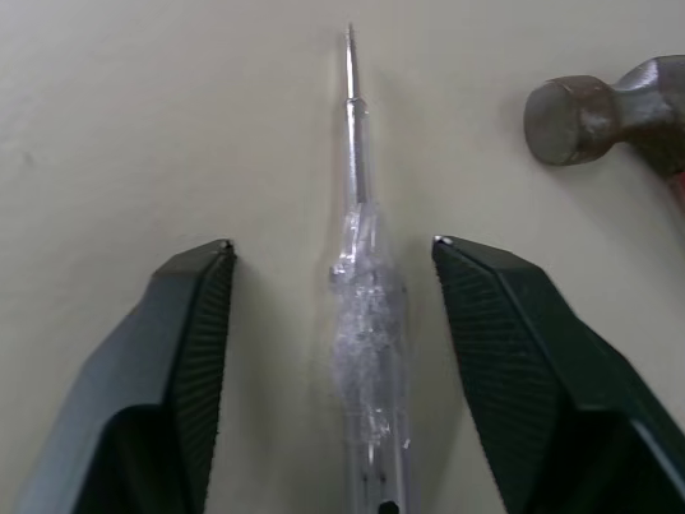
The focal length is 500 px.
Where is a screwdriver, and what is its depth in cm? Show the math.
Location: (362, 334)
Opposite edges: (329, 274), (395, 271)
Span in the image = sqrt((395 - 329)^2 + (274 - 271)^2) = 66 px
Real span: about 1.3 cm
Depth = focal length * real span / span in the image = 500 * 1.3 / 66 = 9.8 cm
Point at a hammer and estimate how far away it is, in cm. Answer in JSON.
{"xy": [618, 124], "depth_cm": 10.8}
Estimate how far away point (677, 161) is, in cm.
11.4
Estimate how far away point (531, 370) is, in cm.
6.2
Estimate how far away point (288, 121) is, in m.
0.115
